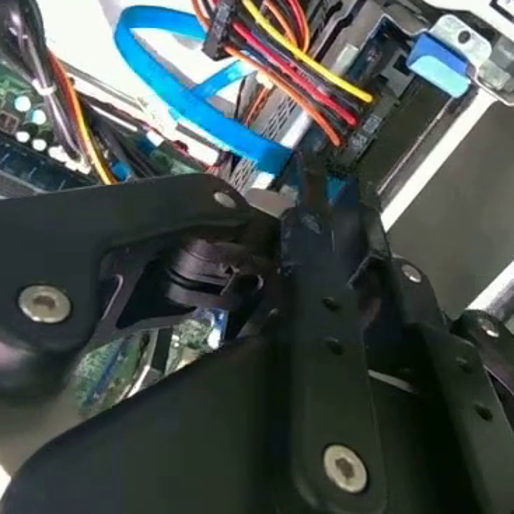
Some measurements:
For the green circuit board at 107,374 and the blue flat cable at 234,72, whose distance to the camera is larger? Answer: The green circuit board is more distant.
